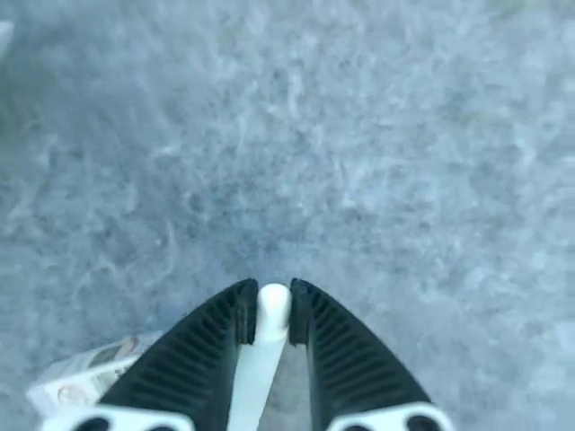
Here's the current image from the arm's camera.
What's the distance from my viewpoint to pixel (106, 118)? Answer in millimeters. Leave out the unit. 119
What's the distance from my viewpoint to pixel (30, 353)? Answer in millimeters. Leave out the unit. 151
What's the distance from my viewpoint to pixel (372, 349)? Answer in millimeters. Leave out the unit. 95
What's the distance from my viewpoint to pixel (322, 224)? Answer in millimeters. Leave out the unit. 123
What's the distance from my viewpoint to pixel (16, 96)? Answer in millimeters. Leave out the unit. 120
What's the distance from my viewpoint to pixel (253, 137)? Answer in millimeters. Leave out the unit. 117
